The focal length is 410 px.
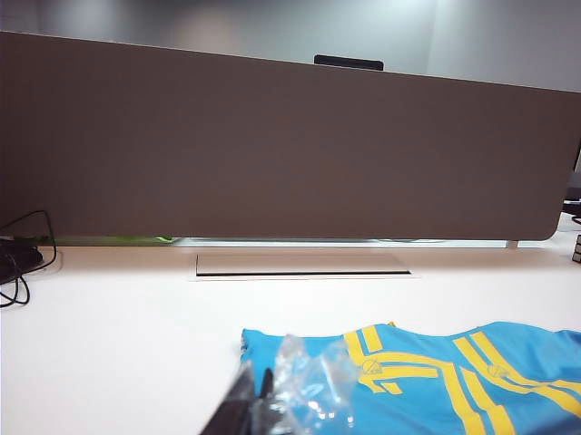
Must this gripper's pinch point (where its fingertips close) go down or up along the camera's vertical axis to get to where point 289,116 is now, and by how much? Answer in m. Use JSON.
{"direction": "up", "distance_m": 0.220}

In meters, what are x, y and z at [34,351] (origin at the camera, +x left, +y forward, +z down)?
(0.291, 0.455, 0.146)

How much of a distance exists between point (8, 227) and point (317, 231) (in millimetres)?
553

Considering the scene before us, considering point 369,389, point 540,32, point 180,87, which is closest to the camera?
point 369,389

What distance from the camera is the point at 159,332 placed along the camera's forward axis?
50.7 centimetres

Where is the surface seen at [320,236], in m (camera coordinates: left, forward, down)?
(-0.044, 0.825, 0.037)

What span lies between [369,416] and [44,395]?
306 mm

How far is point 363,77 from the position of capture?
733 millimetres

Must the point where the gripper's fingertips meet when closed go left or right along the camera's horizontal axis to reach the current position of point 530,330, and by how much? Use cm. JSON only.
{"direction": "right", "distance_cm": 30.4}

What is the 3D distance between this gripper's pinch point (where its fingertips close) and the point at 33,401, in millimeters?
396

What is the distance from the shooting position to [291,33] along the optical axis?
173.5cm

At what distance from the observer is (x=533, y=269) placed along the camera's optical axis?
809 mm

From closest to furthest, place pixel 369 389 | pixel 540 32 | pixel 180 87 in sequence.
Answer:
pixel 369 389, pixel 180 87, pixel 540 32

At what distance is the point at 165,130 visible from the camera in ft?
2.333

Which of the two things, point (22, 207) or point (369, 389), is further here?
point (22, 207)

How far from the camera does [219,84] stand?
69.8 cm

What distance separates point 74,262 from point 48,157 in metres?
0.185

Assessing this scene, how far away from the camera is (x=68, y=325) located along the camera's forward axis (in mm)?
507

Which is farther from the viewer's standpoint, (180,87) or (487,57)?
(487,57)

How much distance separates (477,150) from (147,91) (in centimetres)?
62.3

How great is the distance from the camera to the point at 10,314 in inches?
20.45

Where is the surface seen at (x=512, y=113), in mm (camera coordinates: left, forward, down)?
(-418, 808, -205)

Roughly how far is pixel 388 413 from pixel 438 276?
0.393 meters

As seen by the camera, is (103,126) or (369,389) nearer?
(369,389)

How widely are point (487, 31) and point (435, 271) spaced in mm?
1469

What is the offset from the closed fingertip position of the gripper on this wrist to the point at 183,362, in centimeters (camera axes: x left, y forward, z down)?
(11.6, 35.9, 12.0)

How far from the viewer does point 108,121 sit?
0.693 meters
